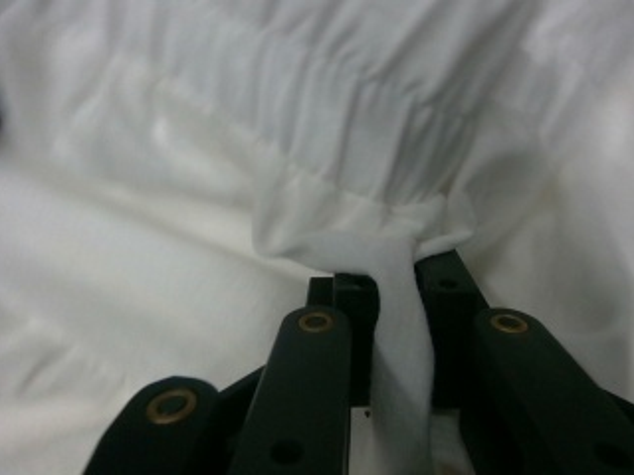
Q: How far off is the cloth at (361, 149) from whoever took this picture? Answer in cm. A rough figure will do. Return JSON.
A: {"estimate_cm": 12}
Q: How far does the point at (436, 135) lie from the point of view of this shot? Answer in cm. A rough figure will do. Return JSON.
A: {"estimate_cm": 12}
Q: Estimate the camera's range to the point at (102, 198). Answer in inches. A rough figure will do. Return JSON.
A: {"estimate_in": 6}
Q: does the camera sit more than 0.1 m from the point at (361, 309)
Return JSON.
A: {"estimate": false}
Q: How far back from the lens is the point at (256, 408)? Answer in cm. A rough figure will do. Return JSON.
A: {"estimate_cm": 5}
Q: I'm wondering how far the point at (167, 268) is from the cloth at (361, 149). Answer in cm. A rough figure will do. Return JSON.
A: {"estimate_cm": 7}
